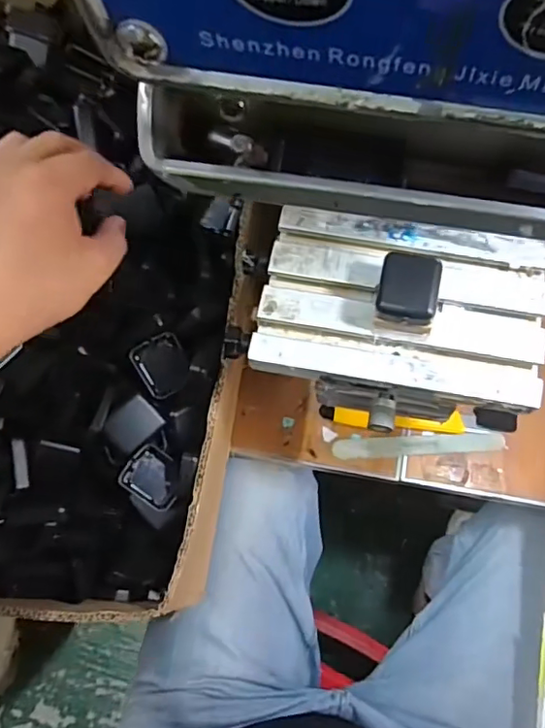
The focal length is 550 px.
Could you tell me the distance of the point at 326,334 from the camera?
380 mm

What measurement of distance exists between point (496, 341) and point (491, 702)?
41.5cm

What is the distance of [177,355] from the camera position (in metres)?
0.457

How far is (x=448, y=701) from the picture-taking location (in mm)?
552

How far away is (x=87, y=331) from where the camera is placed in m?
0.455

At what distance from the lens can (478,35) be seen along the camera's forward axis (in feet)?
0.337

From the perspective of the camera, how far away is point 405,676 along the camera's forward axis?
1.920 feet

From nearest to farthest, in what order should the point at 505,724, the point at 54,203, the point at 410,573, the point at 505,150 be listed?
the point at 505,150 < the point at 54,203 < the point at 505,724 < the point at 410,573

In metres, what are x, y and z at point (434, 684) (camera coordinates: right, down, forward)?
(0.181, 0.356, 0.567)

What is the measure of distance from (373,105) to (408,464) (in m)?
0.467

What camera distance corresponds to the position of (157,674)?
1.760ft

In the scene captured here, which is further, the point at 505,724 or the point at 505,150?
the point at 505,724

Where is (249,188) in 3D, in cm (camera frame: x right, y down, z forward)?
(-0.5, -4.9, 16.1)

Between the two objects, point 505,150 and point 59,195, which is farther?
point 59,195

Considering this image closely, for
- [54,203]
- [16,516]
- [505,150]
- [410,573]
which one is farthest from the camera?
[410,573]

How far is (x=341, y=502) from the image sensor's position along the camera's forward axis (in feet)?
3.900

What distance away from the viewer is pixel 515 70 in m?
0.108

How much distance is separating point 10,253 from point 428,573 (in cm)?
86.5

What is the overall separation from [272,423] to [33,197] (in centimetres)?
31.6

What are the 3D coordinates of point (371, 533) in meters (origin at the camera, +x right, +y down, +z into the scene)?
(0.225, 0.378, 1.176)

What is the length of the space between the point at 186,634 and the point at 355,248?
40.2 centimetres

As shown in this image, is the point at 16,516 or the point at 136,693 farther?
the point at 136,693

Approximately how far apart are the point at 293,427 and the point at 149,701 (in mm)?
299
